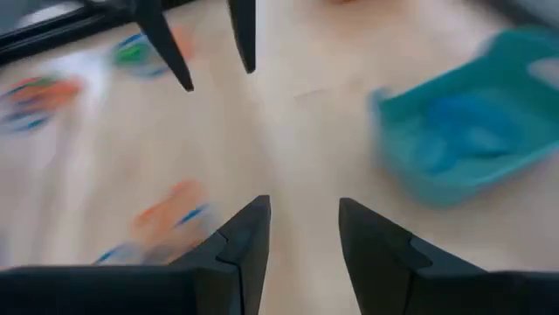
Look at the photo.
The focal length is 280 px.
- lateral move to align with the corner teal basket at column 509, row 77: 7.7 inches right.
- Vertical direction from the gripper axis to the corner teal basket in wrist view: Up.
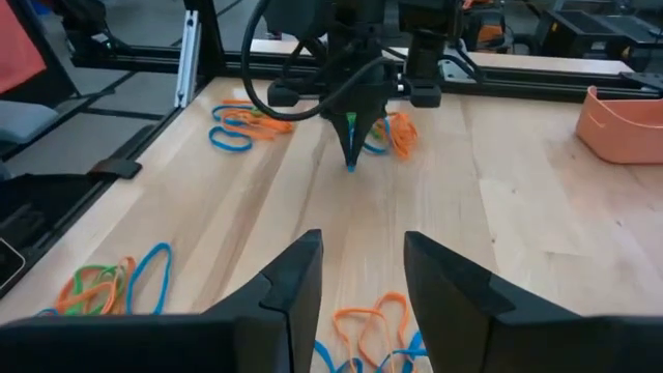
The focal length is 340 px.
- lateral move to align with the orange basket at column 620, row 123: 12.4 inches right.
